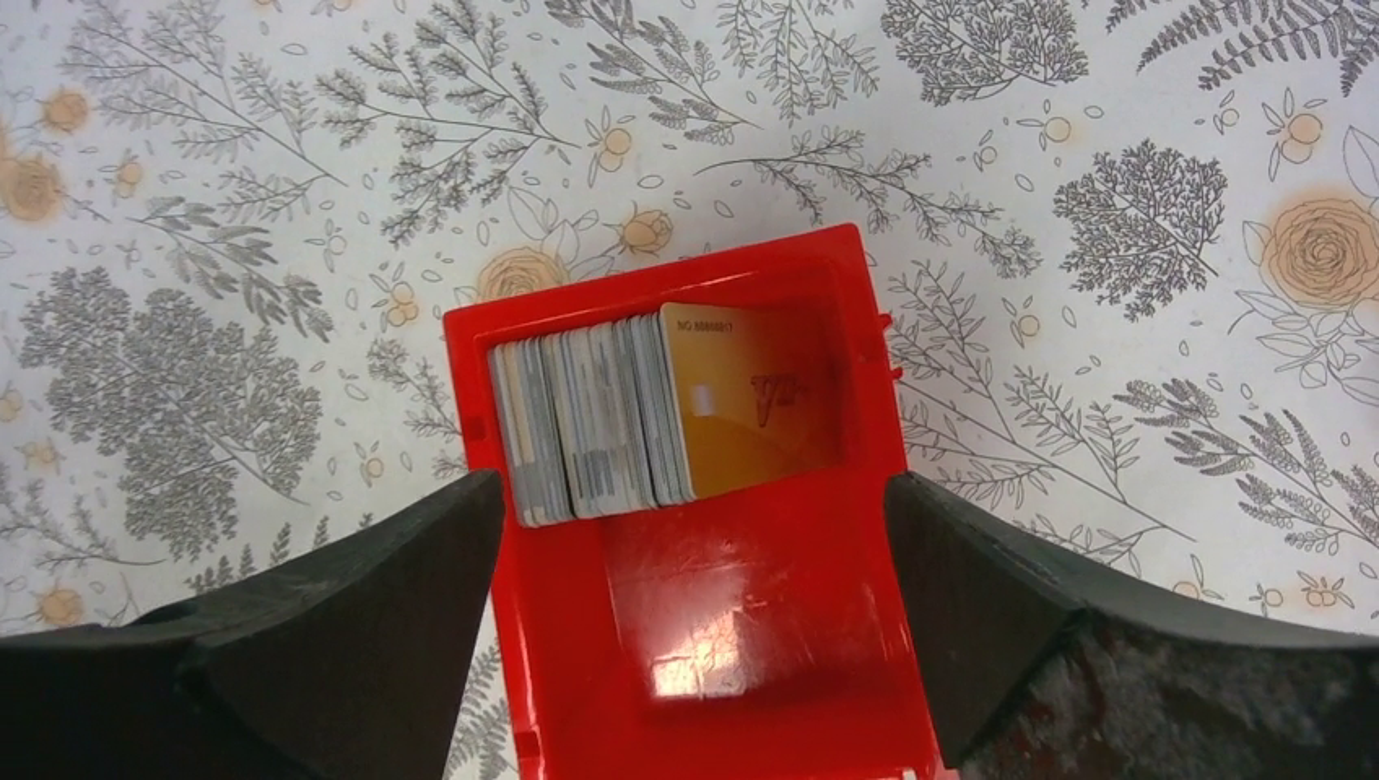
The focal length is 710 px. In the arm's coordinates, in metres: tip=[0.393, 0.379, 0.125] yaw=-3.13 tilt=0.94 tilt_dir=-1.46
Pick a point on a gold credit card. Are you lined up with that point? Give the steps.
Gold credit card: pixel (753, 381)
Where the gripper would land if lowered straight down: (716, 474)
Error right in the image: about 0.008 m
Error up in the image: about 0.027 m
Image right, in the arm's axes = (cos(yaw), sin(yaw)) = (cos(-3.13), sin(-3.13)) = (-1.000, -0.012)
Image up, in the arm's axes = (-sin(yaw), cos(yaw)) = (0.012, -1.000)
Move = error right * image right + error up * image up = 0.008 * (-1.000, -0.012) + 0.027 * (0.012, -1.000) = (-0.008, -0.027) m
Goal = tip + move = (0.393, 0.379) + (-0.008, -0.027) = (0.385, 0.352) m
Distance to move = sqrt((-0.008)^2 + (-0.027)^2) = 0.028 m
Lined up (within 0.02 m)? 0.028 >= 0.02, so no
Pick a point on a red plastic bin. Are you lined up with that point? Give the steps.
Red plastic bin: pixel (701, 618)
Where the gripper would land if lowered straight down: (716, 474)
Error right in the image: about -0.016 m
Error up in the image: about -0.058 m
Image right, in the arm's axes = (cos(yaw), sin(yaw)) = (cos(-3.13), sin(-3.13)) = (-1.000, -0.012)
Image up, in the arm's axes = (-sin(yaw), cos(yaw)) = (0.012, -1.000)
Move = error right * image right + error up * image up = -0.016 * (-1.000, -0.012) + (-0.058) * (0.012, -1.000) = (0.015, 0.058) m
Goal = tip + move = (0.393, 0.379) + (0.015, 0.058) = (0.408, 0.437) m
Distance to move = sqrt(0.015^2 + 0.058^2) = 0.060 m
Lined up (within 0.02 m)? 0.060 >= 0.02, so no
